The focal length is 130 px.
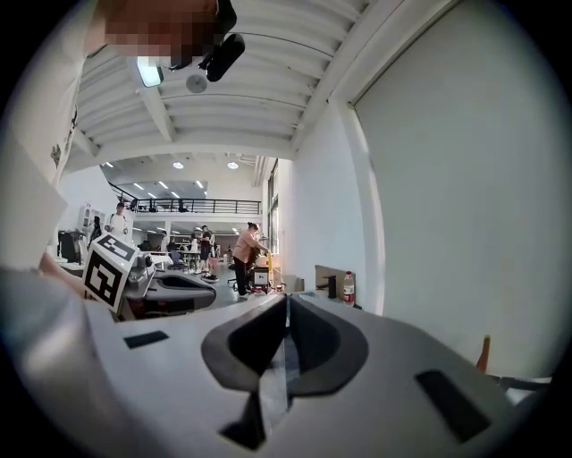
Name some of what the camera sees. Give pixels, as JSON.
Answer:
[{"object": "person", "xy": [243, 254]}]

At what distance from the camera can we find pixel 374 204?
88.9 centimetres

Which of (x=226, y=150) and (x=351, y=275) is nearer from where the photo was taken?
(x=351, y=275)

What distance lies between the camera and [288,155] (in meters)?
2.148

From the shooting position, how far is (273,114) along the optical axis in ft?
5.069

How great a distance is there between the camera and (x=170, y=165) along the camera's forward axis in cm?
594.0

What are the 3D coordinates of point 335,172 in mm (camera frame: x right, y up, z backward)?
(443, 508, -1134)

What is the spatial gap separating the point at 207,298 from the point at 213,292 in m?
0.013

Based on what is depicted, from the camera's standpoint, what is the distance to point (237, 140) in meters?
1.822

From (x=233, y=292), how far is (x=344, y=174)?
3.010m

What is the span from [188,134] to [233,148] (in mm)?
794

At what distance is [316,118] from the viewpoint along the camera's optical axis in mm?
1438

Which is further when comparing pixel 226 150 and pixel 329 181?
pixel 226 150

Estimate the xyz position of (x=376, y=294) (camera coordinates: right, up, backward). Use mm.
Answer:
(622, -461, -779)

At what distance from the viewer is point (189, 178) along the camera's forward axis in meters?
6.341

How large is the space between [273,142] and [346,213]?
178.4 centimetres

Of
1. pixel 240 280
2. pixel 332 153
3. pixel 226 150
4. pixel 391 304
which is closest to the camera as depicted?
pixel 391 304

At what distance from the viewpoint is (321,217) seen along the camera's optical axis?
4.558ft
